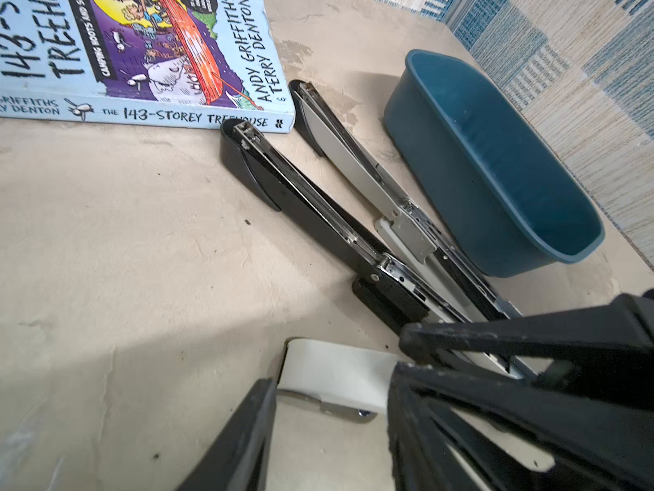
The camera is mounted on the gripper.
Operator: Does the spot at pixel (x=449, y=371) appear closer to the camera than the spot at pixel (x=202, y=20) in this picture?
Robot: yep
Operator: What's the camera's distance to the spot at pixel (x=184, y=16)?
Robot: about 21.4 centimetres
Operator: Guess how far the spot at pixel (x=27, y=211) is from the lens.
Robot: about 14.2 centimetres
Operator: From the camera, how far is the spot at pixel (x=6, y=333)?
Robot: about 12.0 centimetres
